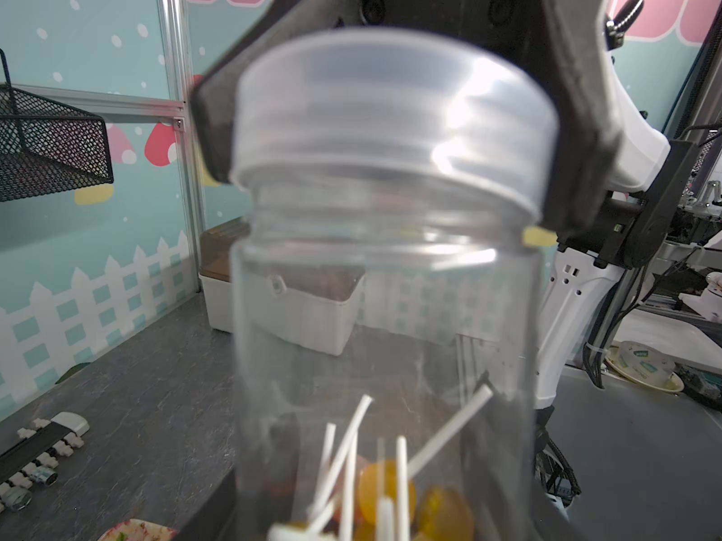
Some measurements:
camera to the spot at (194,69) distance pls approximately 71.2 centimeters
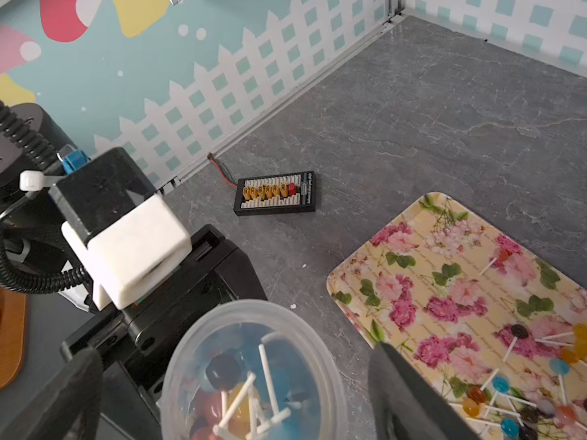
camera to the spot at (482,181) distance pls approximately 54.4 centimeters
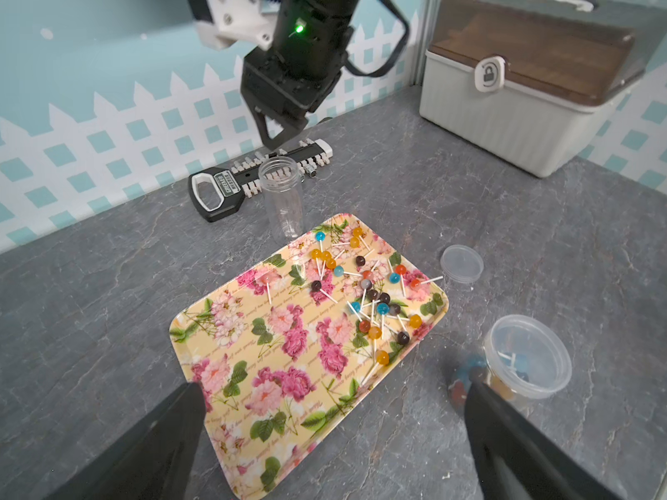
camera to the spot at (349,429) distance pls approximately 28.8 centimeters
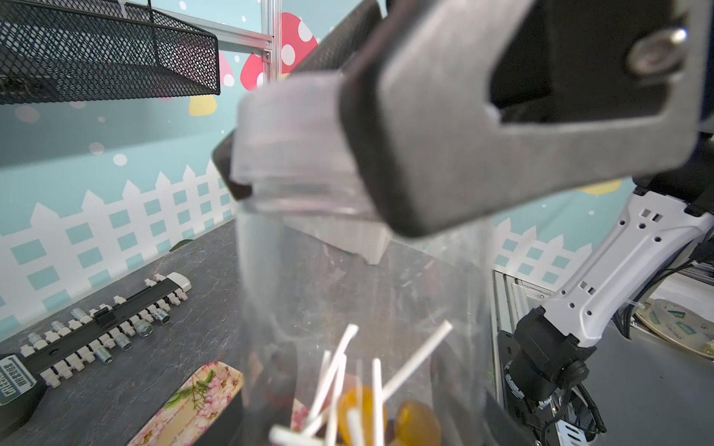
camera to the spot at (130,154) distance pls approximately 48.5 centimeters
